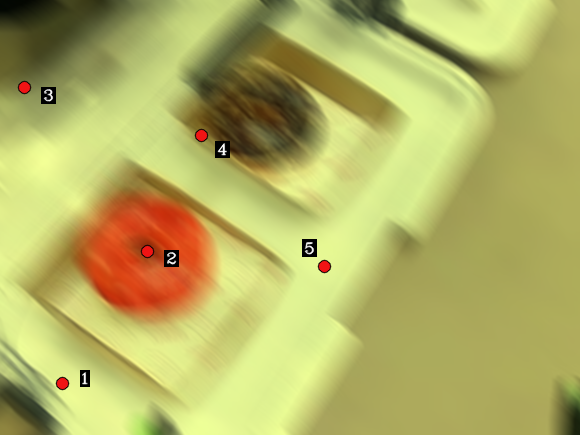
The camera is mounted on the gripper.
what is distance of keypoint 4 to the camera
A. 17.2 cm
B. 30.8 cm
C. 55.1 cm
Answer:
C. 55.1 cm
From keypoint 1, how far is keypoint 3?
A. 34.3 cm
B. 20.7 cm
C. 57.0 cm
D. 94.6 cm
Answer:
B. 20.7 cm
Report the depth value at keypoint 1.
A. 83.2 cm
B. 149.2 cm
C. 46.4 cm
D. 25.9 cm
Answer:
C. 46.4 cm
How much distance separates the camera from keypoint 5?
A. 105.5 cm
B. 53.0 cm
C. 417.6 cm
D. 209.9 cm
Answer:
B. 53.0 cm
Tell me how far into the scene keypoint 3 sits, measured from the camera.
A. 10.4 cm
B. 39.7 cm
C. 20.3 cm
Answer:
B. 39.7 cm
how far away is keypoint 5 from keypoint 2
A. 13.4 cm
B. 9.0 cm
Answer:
A. 13.4 cm
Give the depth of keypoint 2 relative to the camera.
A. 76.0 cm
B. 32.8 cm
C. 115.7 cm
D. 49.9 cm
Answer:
D. 49.9 cm
